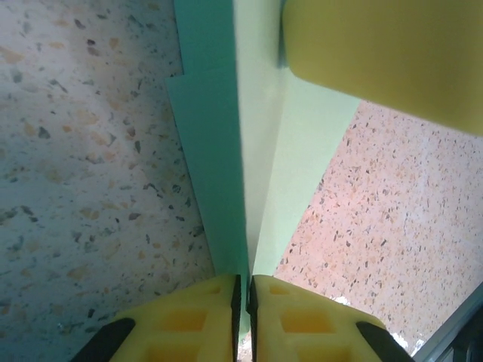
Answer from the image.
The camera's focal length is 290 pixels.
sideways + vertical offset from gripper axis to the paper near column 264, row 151 I'd say 0.6 cm right and 3.5 cm up.
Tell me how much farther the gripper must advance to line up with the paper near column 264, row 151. About 2.9 cm, forward only.
